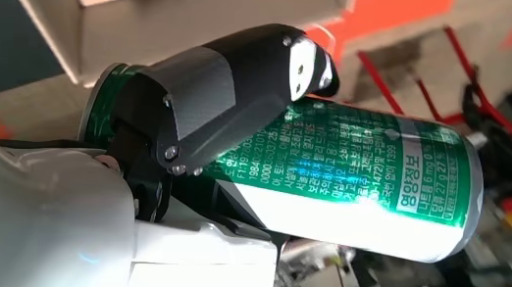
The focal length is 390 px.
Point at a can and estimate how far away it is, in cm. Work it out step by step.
Position in the image: (381, 182)
Endpoints: (331, 242), (359, 108)
Span in the image = sqrt((359 - 331)^2 + (242 - 108)^2) = 137 px
Real span: about 4.6 cm
Distance from the camera = focal length * real span / span in the image = 390 * 4.6 / 137 = 13.1 cm
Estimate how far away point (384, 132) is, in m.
0.129
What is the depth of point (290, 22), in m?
0.311
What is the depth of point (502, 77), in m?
2.408
